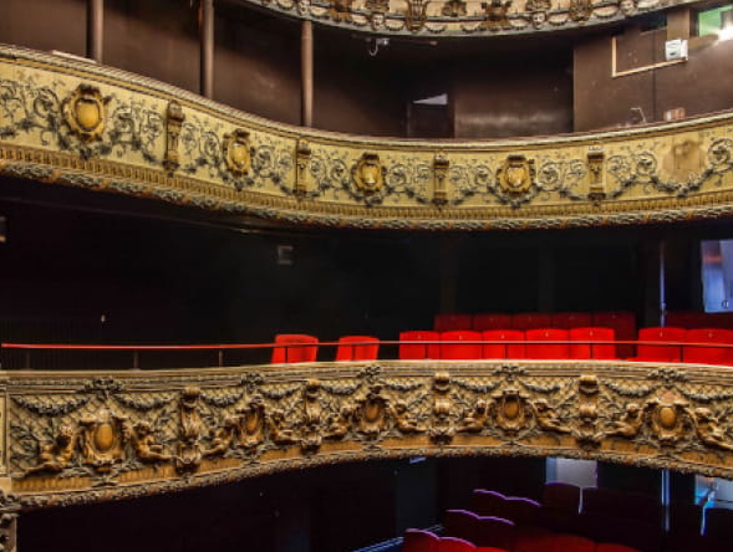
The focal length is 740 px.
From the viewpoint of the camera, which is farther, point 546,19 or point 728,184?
point 546,19

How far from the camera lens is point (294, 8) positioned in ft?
36.4

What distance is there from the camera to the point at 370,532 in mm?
13401

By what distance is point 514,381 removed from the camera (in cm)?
998

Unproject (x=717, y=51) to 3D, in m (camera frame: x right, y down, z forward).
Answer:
(5.15, -3.32, 11.75)

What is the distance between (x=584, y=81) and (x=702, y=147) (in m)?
2.89

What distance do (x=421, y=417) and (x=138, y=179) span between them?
4785 millimetres

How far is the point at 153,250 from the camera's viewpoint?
1005 cm

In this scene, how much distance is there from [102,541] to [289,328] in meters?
4.40

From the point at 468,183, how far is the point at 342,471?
5.42 meters

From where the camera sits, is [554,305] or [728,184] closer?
[728,184]

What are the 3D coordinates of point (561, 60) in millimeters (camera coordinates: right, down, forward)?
(3355, -3753, 13500)

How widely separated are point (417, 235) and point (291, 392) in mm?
4829

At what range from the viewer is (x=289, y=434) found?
8.51 m

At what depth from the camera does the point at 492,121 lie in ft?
44.6

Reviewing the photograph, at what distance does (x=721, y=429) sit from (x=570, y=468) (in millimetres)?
6353

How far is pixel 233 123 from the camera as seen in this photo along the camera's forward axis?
29.7ft

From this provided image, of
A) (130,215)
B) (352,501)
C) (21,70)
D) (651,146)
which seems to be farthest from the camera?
(352,501)

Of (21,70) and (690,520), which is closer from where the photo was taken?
(21,70)

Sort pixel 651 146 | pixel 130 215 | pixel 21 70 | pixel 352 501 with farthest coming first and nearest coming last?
pixel 352 501 → pixel 651 146 → pixel 130 215 → pixel 21 70

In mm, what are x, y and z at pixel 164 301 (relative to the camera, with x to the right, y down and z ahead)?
(-2864, 361, 10206)

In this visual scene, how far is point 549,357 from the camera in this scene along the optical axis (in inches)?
414

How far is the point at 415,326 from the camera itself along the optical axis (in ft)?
45.3
